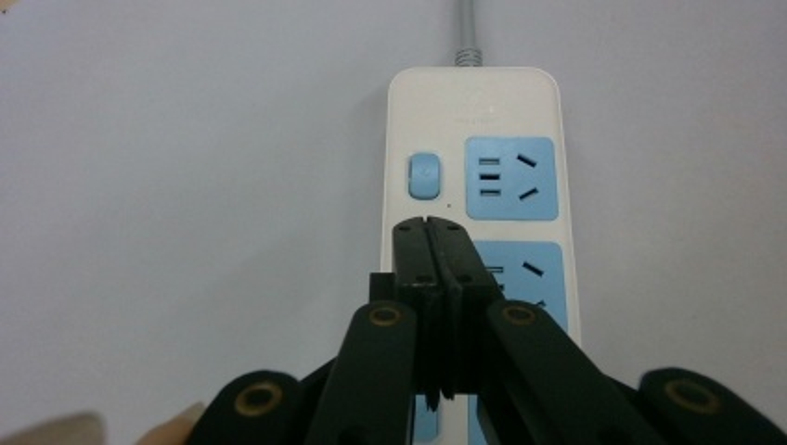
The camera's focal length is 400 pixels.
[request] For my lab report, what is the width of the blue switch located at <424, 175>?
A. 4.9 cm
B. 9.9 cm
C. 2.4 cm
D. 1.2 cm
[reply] D.
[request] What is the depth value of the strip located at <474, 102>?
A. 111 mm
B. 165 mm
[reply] B.
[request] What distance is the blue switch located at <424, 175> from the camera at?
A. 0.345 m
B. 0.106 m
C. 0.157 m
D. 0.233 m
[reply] C.
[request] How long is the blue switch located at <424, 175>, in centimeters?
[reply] 1.9 cm.
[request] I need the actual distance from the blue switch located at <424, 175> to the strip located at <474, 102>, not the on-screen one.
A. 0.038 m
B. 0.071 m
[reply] A.
